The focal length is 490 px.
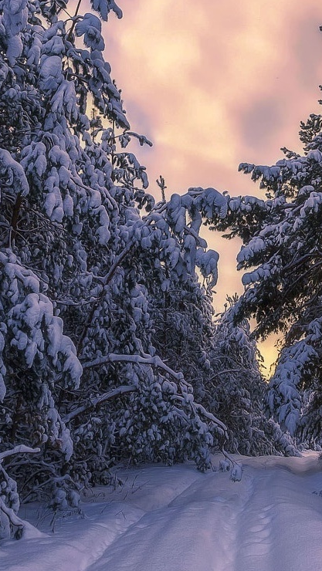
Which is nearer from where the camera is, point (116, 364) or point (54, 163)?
point (54, 163)

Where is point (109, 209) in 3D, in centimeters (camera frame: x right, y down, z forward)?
(-83, -124, 803)

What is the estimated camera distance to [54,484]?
8106 millimetres

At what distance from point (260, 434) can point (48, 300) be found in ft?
67.6

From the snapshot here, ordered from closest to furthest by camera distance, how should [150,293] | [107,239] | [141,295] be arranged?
[107,239]
[141,295]
[150,293]

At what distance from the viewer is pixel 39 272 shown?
7.93m

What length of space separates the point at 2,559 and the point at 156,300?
843cm

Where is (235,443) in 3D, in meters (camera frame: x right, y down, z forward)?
(3.11, 6.37, 21.52)

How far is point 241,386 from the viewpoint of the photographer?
72.6ft

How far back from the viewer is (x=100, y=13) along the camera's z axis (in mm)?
5925

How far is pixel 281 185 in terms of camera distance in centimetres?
924

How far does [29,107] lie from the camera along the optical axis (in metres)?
6.64

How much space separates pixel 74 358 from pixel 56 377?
324 mm

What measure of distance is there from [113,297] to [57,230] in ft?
6.88

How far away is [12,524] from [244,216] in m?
6.65

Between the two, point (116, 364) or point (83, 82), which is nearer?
point (83, 82)

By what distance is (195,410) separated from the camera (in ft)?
32.5

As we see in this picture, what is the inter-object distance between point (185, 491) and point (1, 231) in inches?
237

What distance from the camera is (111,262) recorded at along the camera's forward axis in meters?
9.42

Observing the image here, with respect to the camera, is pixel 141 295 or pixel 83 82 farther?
pixel 141 295

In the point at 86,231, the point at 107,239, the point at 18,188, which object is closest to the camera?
the point at 18,188

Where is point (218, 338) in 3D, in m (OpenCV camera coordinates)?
(2.31, 2.04, 20.25)

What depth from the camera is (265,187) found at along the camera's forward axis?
9703 mm
